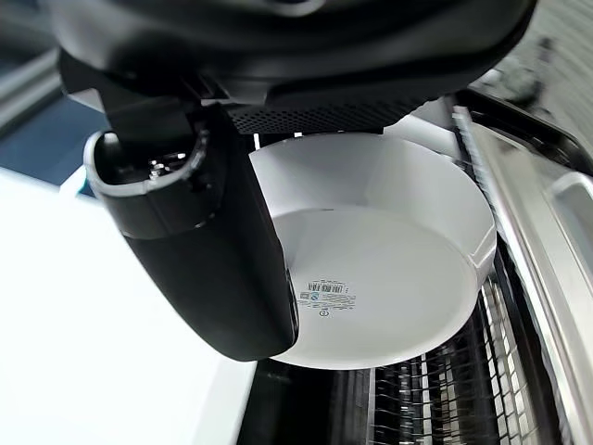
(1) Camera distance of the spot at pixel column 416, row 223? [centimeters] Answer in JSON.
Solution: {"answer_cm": 9.3}
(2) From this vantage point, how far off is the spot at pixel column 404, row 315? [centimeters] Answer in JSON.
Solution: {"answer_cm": 12.4}
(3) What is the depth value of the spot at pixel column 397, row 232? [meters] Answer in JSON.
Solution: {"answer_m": 0.094}
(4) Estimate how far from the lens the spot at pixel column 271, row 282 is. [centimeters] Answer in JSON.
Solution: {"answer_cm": 7.2}
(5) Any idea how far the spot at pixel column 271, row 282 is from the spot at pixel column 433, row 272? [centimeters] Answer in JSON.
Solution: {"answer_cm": 6.8}
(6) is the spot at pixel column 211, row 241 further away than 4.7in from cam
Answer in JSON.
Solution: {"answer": false}
